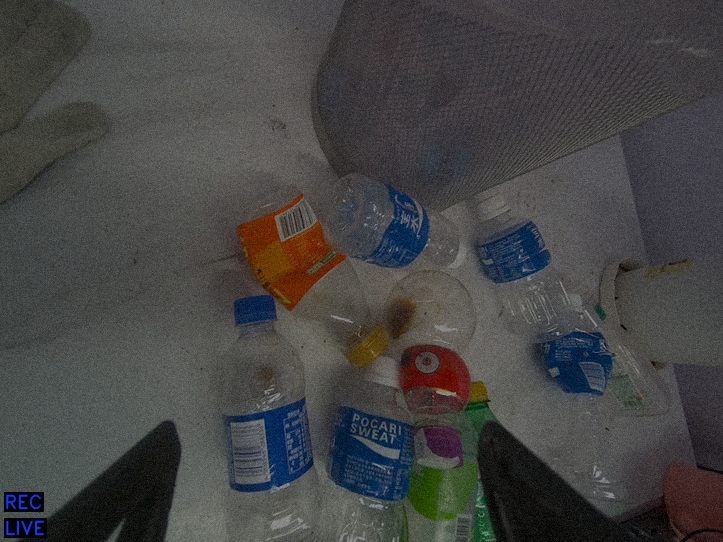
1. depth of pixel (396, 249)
Looks like 25.7 centimetres.
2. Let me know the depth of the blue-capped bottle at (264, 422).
I'd estimate 18.5 centimetres.
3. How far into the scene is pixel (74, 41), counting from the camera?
I'd estimate 21.4 centimetres.
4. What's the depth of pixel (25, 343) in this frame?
About 17.4 centimetres from the camera.
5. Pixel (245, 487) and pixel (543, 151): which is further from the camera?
The farther one is pixel (543, 151).
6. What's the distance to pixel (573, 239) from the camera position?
That's 50.8 centimetres.
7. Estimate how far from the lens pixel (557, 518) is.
It's 6.9 centimetres away.
